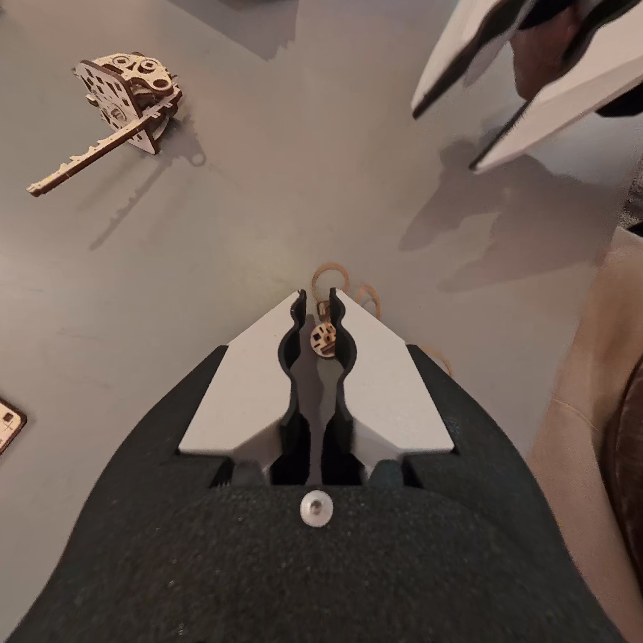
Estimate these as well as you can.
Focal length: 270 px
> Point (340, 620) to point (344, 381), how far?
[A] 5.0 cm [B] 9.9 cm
A
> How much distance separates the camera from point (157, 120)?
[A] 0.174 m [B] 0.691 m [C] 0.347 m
A
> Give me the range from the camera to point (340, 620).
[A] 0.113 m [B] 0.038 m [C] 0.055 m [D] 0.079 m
B
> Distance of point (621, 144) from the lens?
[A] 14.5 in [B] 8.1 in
B
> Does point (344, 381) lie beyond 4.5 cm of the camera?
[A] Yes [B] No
A
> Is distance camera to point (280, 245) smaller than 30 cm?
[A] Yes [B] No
A
